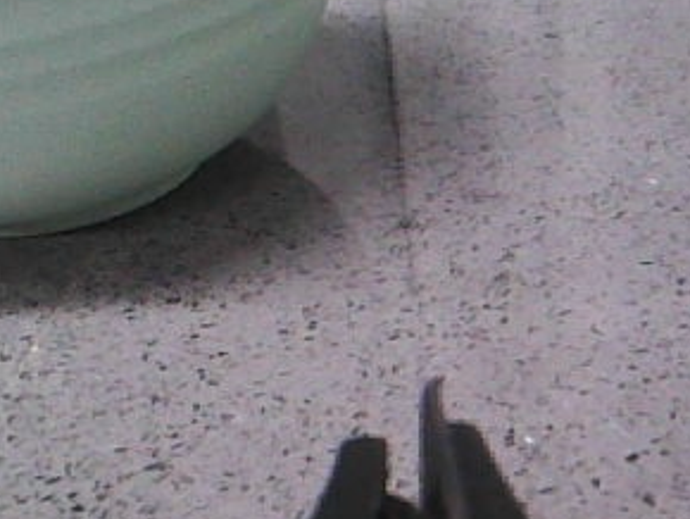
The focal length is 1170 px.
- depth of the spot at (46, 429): 9.9 inches
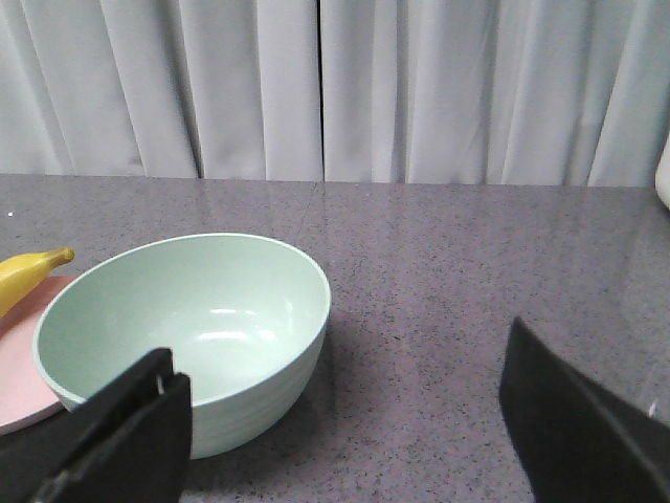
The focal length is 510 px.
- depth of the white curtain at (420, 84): 27.1 inches
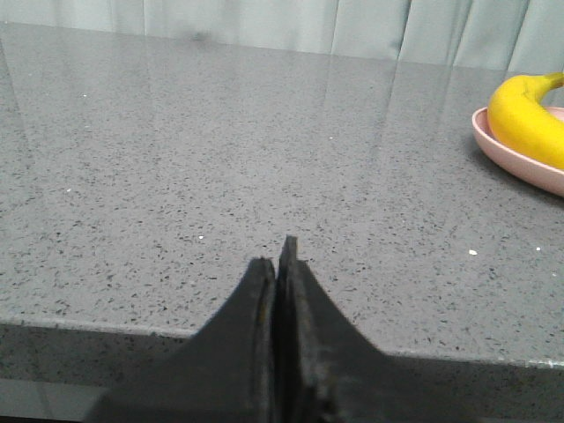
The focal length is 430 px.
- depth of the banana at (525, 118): 14.1 inches
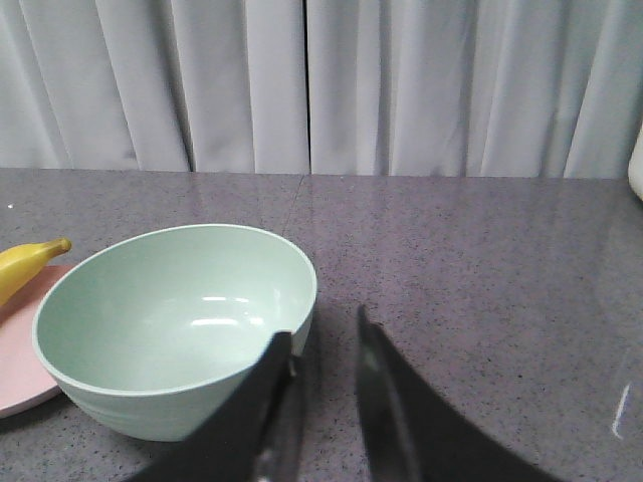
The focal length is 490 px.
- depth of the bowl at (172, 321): 17.5 inches
